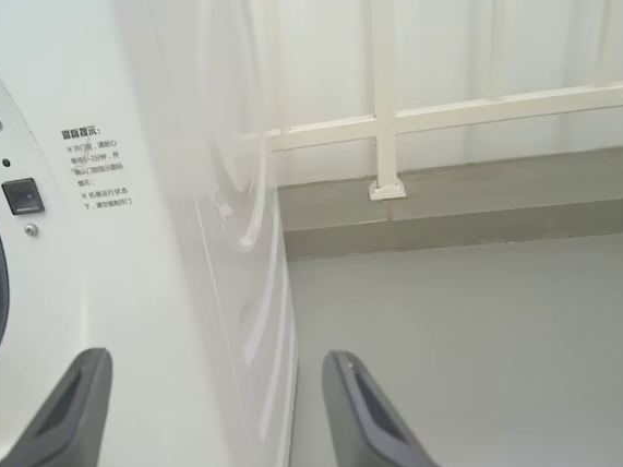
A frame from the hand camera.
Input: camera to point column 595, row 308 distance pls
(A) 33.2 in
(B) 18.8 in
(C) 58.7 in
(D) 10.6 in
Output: (A)
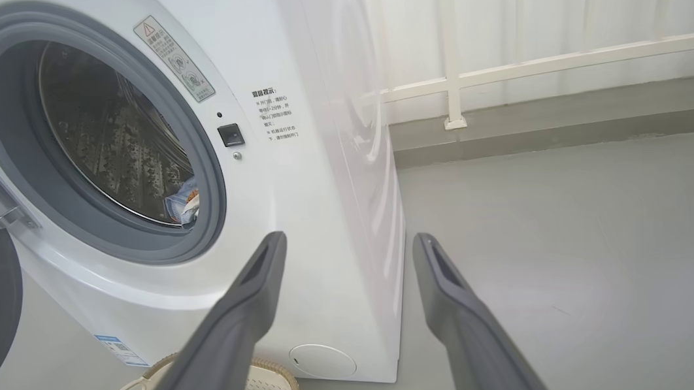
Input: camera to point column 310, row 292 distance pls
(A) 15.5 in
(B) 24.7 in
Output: (A)
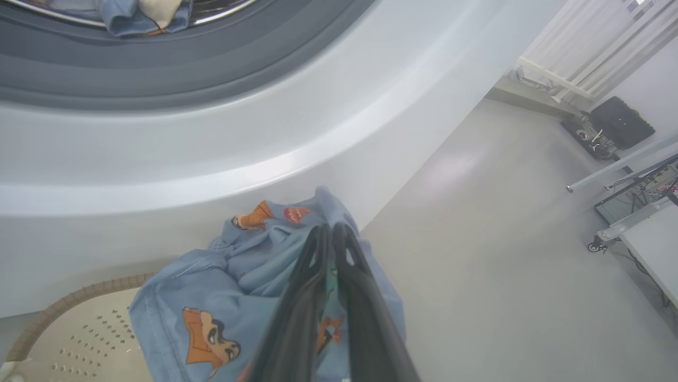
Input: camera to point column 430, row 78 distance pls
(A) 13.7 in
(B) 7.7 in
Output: (B)
